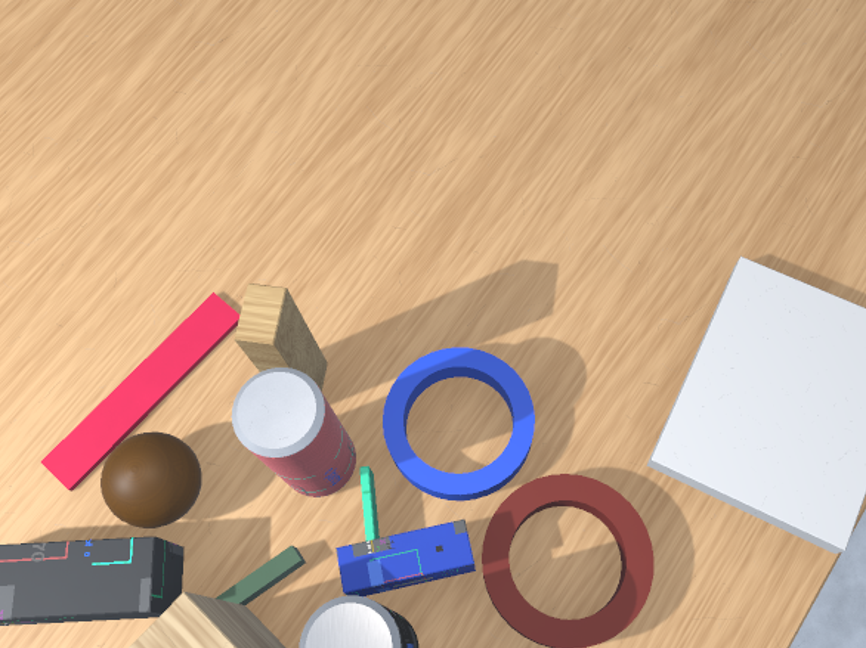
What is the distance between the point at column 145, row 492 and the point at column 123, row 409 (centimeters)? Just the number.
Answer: 9.9
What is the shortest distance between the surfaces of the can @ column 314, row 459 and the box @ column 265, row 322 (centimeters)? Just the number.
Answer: 1.1
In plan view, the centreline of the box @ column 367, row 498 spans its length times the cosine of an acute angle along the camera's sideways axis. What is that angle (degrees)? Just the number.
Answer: 84
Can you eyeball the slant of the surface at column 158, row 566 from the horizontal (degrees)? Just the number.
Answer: 88
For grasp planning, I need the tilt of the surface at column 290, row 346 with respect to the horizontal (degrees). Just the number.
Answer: 90
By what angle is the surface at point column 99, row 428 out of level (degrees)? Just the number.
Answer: 0
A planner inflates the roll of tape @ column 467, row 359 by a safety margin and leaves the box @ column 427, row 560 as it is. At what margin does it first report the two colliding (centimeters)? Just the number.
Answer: 2.0
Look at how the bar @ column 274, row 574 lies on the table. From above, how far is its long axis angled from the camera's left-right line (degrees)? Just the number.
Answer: 35
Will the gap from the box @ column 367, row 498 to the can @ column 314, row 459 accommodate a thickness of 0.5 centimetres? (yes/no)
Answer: yes
